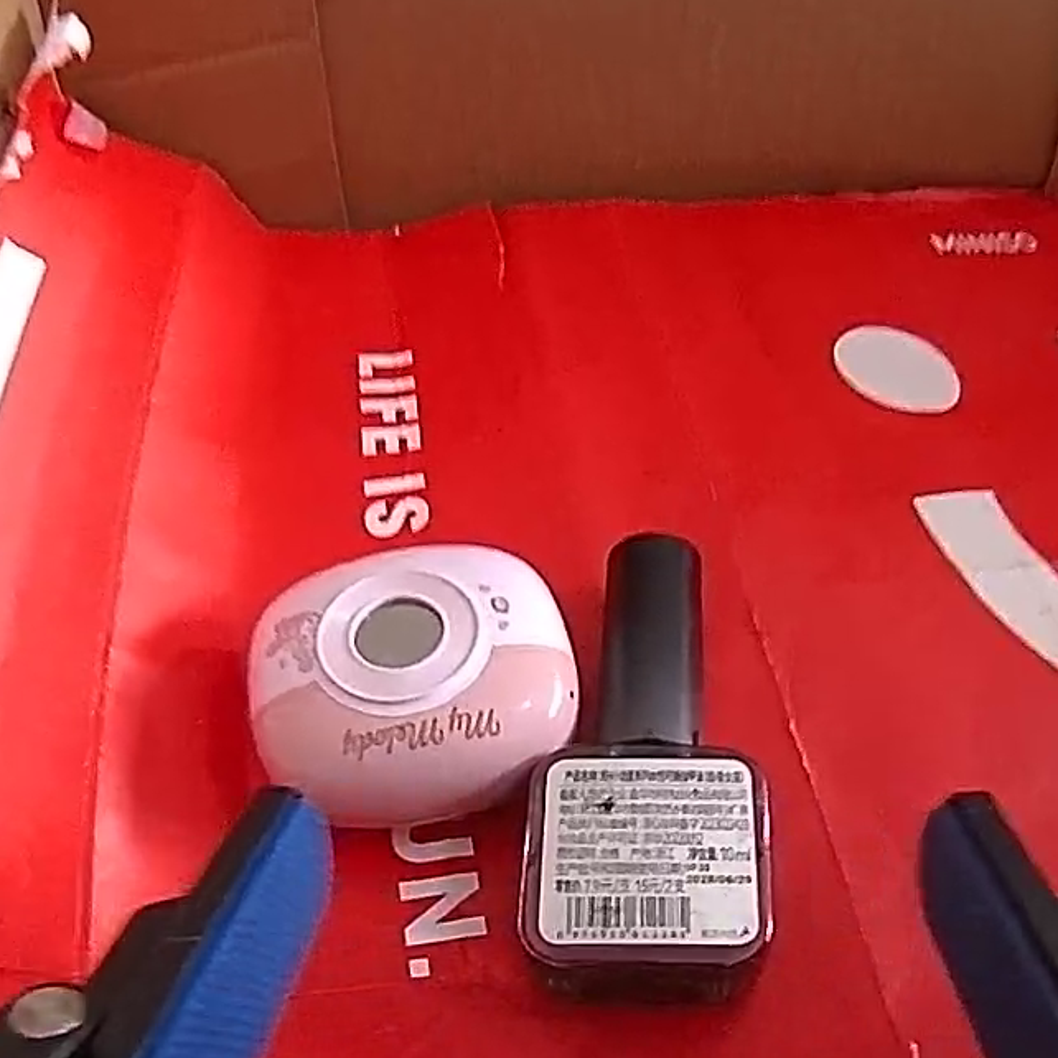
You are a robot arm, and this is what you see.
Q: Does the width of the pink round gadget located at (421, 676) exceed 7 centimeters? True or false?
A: false
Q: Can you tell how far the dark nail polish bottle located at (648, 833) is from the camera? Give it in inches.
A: 5.4 inches
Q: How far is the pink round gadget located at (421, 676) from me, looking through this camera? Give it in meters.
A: 0.145 meters
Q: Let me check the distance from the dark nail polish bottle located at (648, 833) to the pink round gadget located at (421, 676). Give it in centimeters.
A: 4.0 centimeters
